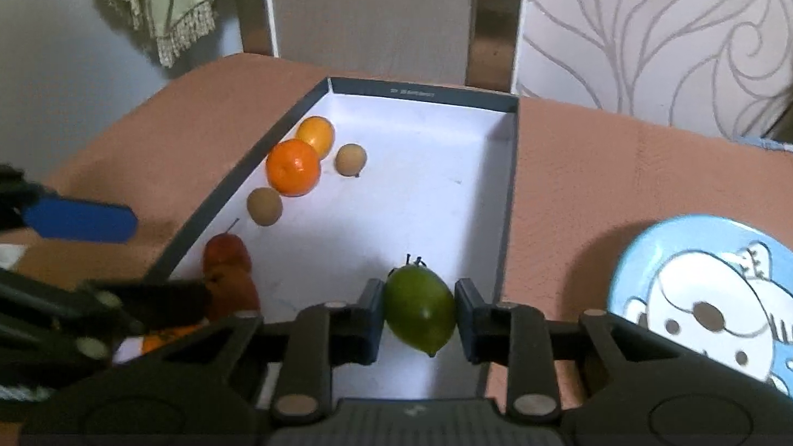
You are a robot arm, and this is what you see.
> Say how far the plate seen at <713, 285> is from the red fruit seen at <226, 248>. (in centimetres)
about 30.6 cm
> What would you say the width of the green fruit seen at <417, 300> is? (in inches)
about 1.2 in
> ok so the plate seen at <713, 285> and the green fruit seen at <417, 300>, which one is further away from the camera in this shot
the plate
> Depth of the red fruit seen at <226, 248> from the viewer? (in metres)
about 0.210 m
